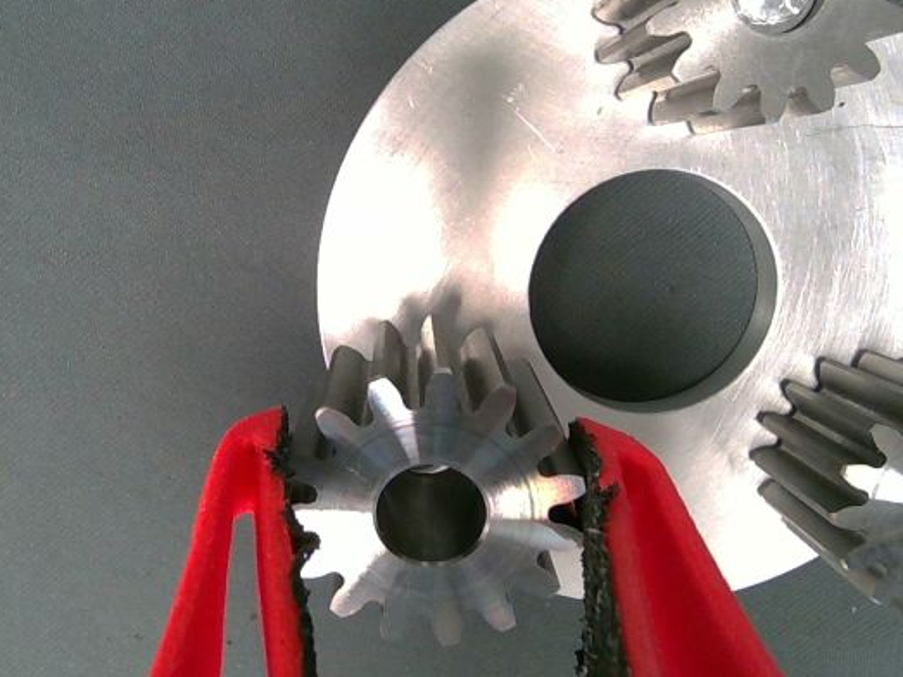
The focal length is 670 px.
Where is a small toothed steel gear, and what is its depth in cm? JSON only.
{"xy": [429, 463], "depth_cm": 8.6}
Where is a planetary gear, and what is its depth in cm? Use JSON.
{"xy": [831, 467], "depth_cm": 11.9}
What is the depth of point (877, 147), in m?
0.13
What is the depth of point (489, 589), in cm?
8.9
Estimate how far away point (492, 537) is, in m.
0.09
